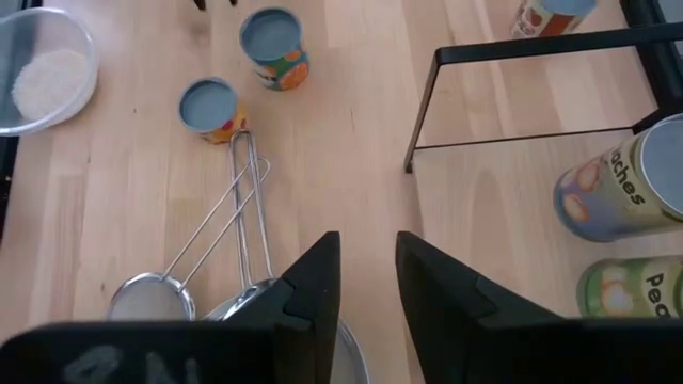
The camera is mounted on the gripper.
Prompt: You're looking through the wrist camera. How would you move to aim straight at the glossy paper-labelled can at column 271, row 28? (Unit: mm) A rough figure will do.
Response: 83 mm to the left, then 88 mm up

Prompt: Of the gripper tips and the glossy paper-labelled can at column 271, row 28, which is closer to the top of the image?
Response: The glossy paper-labelled can at column 271, row 28

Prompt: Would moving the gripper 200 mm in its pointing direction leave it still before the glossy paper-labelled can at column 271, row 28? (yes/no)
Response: Yes

